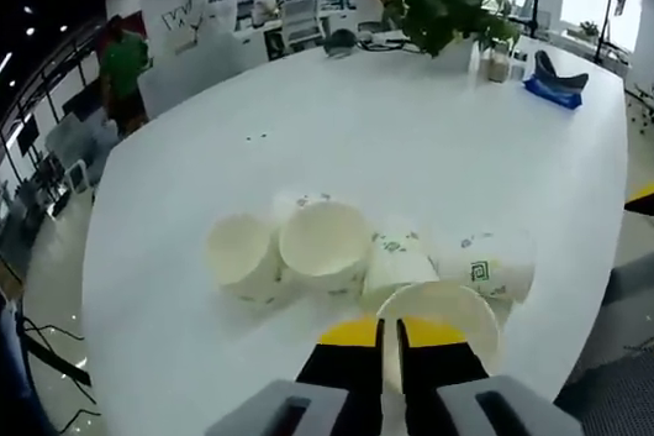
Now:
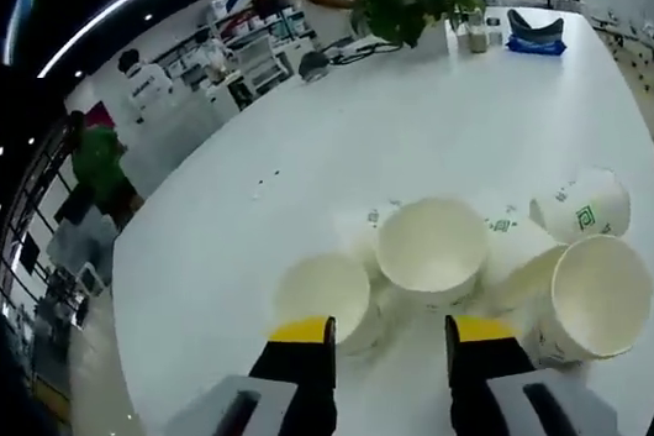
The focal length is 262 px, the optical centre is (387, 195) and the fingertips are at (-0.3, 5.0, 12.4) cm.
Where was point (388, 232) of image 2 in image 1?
[297, 218]
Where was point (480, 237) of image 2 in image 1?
[360, 249]
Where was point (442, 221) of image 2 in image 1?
[340, 225]
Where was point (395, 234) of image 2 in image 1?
[300, 221]
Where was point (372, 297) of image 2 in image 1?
[269, 262]
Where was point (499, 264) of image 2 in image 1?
[374, 277]
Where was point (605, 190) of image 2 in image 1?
[515, 255]
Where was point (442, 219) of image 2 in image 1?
[341, 223]
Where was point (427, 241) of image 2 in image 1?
[321, 236]
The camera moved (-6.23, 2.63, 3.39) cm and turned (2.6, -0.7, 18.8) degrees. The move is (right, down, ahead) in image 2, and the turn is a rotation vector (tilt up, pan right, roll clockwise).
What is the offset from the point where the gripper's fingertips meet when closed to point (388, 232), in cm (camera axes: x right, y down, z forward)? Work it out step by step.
In image 1: (297, 218)
Lens distortion: small
Without the rotation = (297, 218) rotated by (-2.6, 0.7, -18.8) degrees = (314, 257)
Disparity in x = 314 − 388 = -74 px
Pixels from centre = 314 − 387 = -73 px
Depth = (focal length × move right − pixels from centre × move ahead) / disparity = (262 × (-6.23) − (-73) × 3.39) / (-74) = (-1632.26 − (-247.47)) / (-74) = -1384.79 / (-74) = 18.7 cm
Right of the camera = (x − centre x) × depth / focal length = (388 − 387) × 18.7 / 262 = 0.1 cm
Down from the camera = (y − centre y) × depth / focal length = (232 − 195) × 18.7 / 262 = 2.6 cm
Offset = (right, down, depth) − fingertips = (0.1, 2.6, 18.7) − (-0.3, 5.0, 12.4) = (0.4, -2.4, 6.3) cm
If I closed now, would that point be between the fingertips? no
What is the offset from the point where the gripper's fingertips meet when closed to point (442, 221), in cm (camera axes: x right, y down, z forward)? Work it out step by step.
In image 1: (340, 225)
Lens distortion: small
Without the rotation = (340, 225) rotated by (-2.6, 0.7, -18.8) degrees = (357, 250)
Disparity in x = 357 − 442 = -85 px
Pixels from centre = 357 − 387 = -30 px
Depth = (focal length × move right − pixels from centre × move ahead) / disparity = (262 × (-6.23) − (-30) × 3.39) / (-85) = (-1632.26 − (-101.7)) / (-85) = -1530.56 / (-85) = 18.0 cm
Right of the camera = (x − centre x) × depth / focal length = (442 − 387) × 18.0 / 262 = 3.8 cm
Down from the camera = (y − centre y) × depth / focal length = (221 − 195) × 18.0 / 262 = 1.8 cm
Offset = (right, down, depth) − fingertips = (3.8, 1.8, 18.0) − (-0.3, 5.0, 12.4) = (4.1, -3.2, 5.6) cm
If I closed now, would that point be between the fingertips? no
